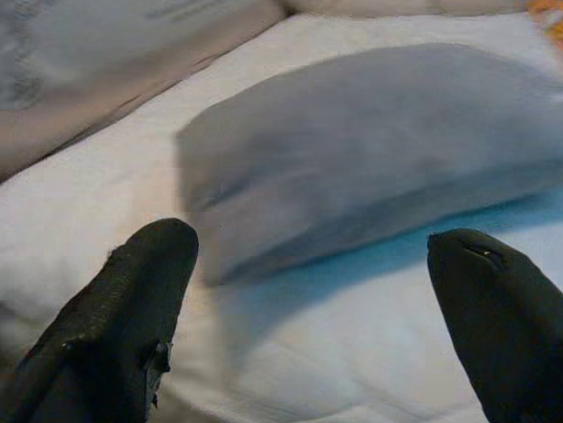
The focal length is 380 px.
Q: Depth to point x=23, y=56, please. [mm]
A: 536 millimetres
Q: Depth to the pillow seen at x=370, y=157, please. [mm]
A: 287 millimetres
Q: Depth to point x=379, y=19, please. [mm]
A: 1016 millimetres
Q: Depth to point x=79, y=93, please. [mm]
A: 615 millimetres
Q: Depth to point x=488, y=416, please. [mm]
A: 74 millimetres
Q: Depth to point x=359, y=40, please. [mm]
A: 886 millimetres
